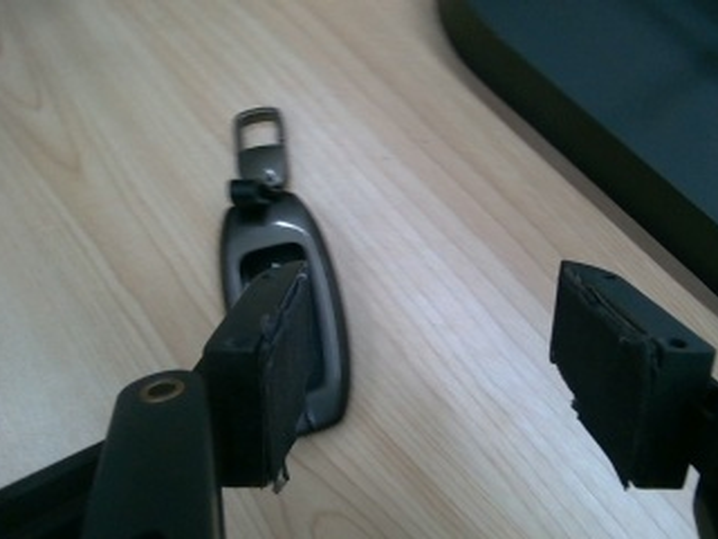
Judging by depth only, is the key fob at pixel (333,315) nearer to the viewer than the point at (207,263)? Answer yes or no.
yes

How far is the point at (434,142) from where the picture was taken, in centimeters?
I'd estimate 21.2 centimeters.

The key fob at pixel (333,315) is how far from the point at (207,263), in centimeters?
Just about 6.0 centimeters.

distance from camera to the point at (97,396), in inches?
Maybe 7.2 inches.

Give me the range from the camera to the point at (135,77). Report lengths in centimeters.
Roughly 23.0 centimeters from the viewpoint.

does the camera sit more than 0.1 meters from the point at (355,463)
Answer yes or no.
yes

